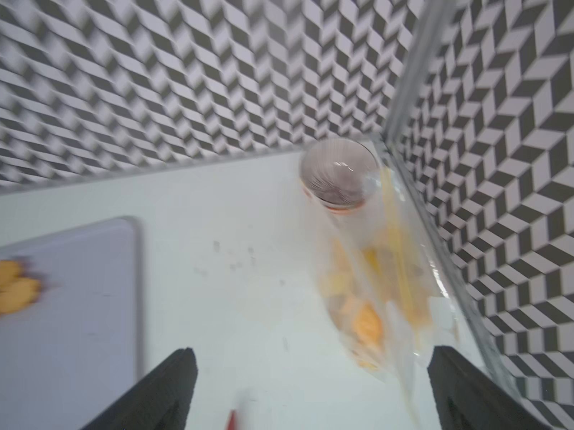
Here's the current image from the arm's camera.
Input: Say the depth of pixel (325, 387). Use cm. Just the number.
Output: 27.8
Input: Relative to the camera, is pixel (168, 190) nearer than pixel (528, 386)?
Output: no
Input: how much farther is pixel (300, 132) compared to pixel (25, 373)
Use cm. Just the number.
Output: 17.8
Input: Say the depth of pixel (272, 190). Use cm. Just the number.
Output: 42.2
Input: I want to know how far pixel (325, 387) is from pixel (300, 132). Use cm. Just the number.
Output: 39.1
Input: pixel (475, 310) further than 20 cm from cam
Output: yes
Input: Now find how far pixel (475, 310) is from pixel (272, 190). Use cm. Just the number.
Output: 35.3
